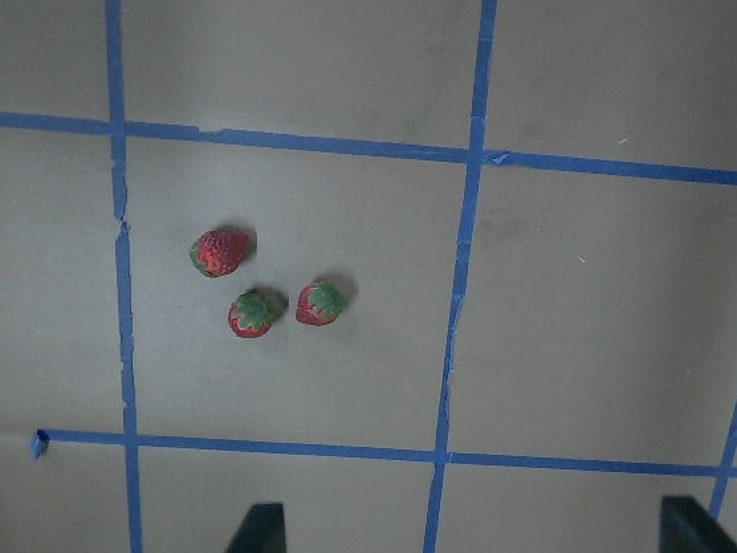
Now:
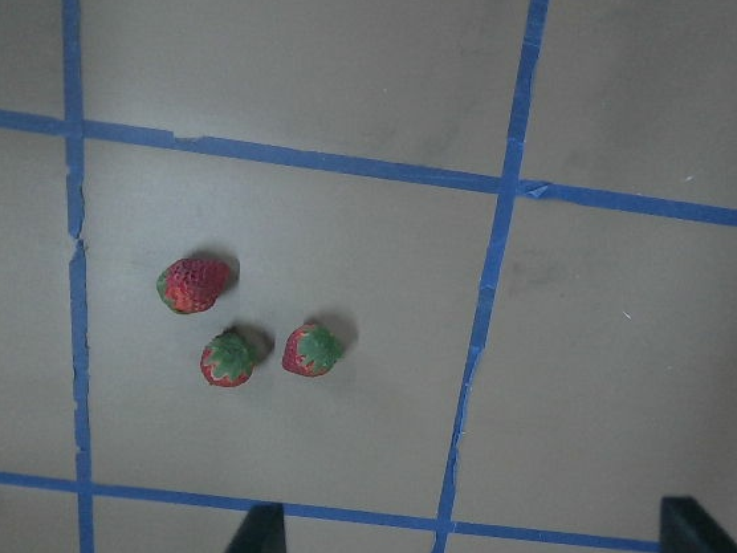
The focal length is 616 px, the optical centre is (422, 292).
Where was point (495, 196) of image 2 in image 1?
[464, 165]
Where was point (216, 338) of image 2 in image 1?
[240, 297]
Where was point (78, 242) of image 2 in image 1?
[123, 223]
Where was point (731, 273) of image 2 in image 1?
[665, 219]
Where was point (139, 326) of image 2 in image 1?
[175, 293]
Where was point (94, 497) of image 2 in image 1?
[140, 448]
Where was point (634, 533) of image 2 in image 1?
[607, 455]
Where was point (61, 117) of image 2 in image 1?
[107, 120]
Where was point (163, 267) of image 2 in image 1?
[194, 239]
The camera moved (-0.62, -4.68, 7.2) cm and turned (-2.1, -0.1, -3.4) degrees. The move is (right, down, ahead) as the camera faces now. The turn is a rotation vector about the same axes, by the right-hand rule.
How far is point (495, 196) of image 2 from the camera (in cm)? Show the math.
Same point in image 1: (464, 165)
Lens distortion: small
With the camera's turn undone = (464, 165) rotated by (2.1, 0.1, 3.4) degrees = (474, 144)
Parallax in y = 144 - 196 = -52 px
Pixels from centre = 144 - 292 = -148 px
Depth = (focal length * move down - pixels from centre * move ahead) / parallax = (616 * (-4.68) - (-148) * 7.2) / (-52) = (-2882.88 - (-1065.6)) / (-52) = -1817.28 / (-52) = 34.9 cm
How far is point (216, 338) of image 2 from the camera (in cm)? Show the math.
Same point in image 1: (240, 297)
Lens distortion: small
With the camera's turn undone = (240, 297) rotated by (2.1, 0.1, 3.4) degrees = (242, 264)
Parallax in y = 264 - 338 = -74 px
Pixels from centre = 264 - 292 = -28 px
Depth = (focal length * move down - pixels from centre * move ahead) / parallax = (616 * (-4.68) - (-28) * 7.2) / (-74) = (-2882.88 - (-201.6)) / (-74) = -2681.28 / (-74) = 36.2 cm
